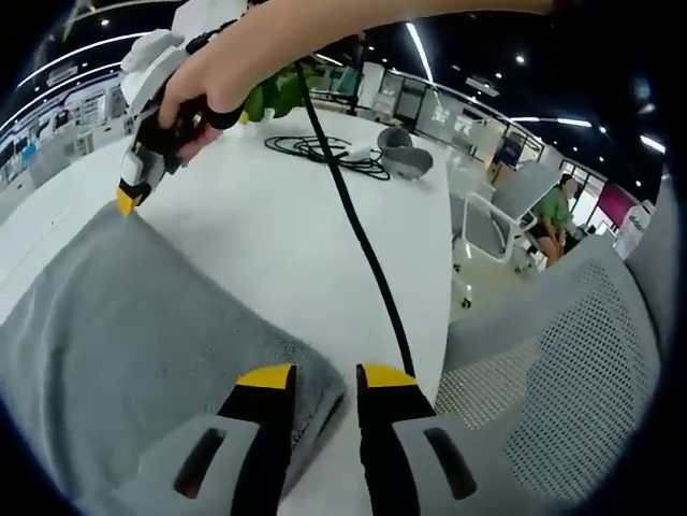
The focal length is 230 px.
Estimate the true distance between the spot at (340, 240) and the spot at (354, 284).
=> ~6 centimeters
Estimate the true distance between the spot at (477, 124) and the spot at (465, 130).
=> ~40 centimeters
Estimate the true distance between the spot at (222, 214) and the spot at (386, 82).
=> ~633 centimeters
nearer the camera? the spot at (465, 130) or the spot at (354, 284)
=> The spot at (354, 284)
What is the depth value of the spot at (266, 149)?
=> ~45 centimeters
